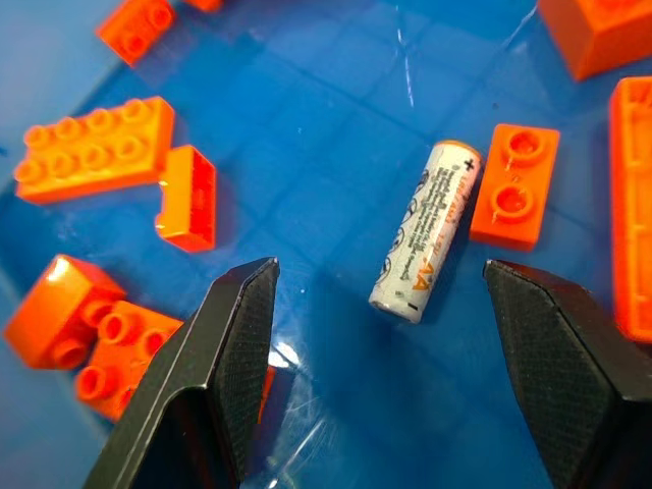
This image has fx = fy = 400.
**Can you tell how far the batteries near [429, 230] is from the camera?**
10.8 centimeters

**Q: distance between the batteries near [429, 230] and the point at [182, 76]?**
13.3 centimeters

**How far would I have to move to get from the point at [329, 443] to the point at [54, 289] in a straight line?**
9.7 centimeters

**What distance is the point at [448, 55] from the camera at?**
14.3 centimeters

**How far is the point at [631, 36] from the point at [448, 55]?**
5.2 centimeters

**Guess how far the point at [54, 289] is from the lens.**
12.6 centimeters

**What's the depth of the point at [631, 36] in this frame?**
11.2 centimeters

**How much distance separates the camera from the point at [182, 76]?**
17.7 centimeters

